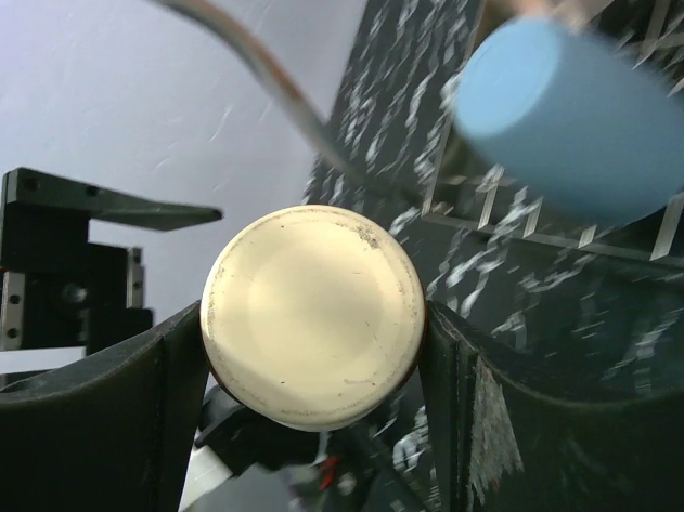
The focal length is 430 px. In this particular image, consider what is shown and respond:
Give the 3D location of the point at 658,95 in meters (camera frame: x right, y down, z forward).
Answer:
(0.137, -0.069, 0.183)

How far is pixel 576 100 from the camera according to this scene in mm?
164

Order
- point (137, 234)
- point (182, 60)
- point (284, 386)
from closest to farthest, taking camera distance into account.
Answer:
point (284, 386) → point (182, 60) → point (137, 234)

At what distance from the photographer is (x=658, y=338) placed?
0.794 ft

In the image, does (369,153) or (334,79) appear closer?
(369,153)

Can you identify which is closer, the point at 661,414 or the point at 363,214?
the point at 661,414

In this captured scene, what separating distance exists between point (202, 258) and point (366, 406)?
2.007 feet

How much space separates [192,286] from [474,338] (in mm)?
645

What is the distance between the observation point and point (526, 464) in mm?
70

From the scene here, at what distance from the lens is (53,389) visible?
0.070 meters

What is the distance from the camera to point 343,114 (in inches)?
24.35

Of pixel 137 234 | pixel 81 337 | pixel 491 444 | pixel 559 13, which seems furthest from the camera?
pixel 137 234

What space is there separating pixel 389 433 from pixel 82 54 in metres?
0.574

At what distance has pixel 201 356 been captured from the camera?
0.424ft

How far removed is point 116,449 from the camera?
0.079 meters

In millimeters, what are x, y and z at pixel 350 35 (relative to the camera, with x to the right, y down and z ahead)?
(13, -336, 649)

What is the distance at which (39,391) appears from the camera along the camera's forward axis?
0.068m

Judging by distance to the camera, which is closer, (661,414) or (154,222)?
(661,414)

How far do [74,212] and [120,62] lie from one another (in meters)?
0.379

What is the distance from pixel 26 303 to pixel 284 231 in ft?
0.740

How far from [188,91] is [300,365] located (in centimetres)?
58.1

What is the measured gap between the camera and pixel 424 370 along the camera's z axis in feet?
0.470

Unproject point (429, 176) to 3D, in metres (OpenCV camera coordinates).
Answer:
(0.089, -0.080, 0.435)
